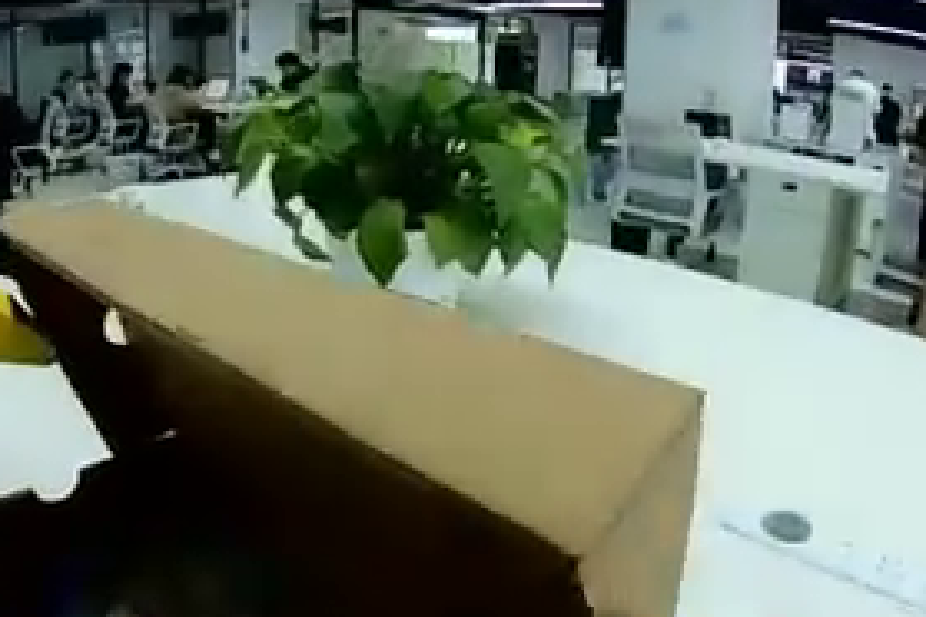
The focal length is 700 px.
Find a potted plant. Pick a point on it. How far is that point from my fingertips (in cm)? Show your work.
Where the fingertips would meet: at (449, 614), depth: about 12.8 cm
Potted plant: at (436, 174), depth: about 64.8 cm
Ahead = object depth - fingertip depth = 64.8 - 12.8 = 52.0 cm
Right of the fingertips: about 3.1 cm
Down from the fingertips: about -20.2 cm
Distance = sqrt(ahead^2 + right^2 + down^2) = sqrt(52.0^2 + 3.1^2 + (-20.2)^2) = 55.9 cm
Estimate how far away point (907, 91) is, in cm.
484.7
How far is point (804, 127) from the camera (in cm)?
462.9
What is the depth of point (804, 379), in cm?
66.2
